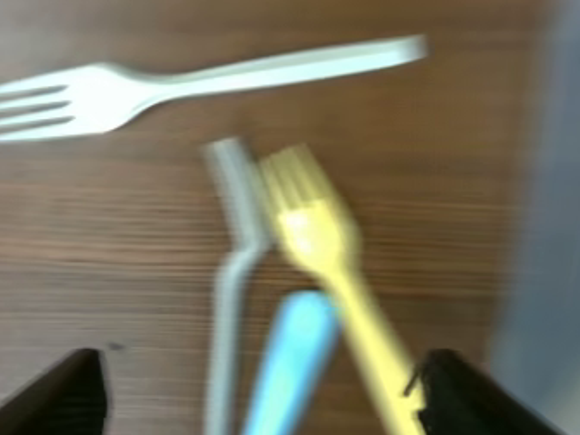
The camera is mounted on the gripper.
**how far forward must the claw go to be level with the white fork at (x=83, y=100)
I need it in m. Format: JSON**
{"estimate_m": 0.151}

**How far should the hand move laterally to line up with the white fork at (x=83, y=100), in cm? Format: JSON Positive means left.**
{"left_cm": 7.7}

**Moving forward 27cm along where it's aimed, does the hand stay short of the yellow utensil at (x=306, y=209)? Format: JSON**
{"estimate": false}

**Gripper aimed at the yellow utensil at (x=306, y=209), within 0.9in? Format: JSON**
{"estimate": false}

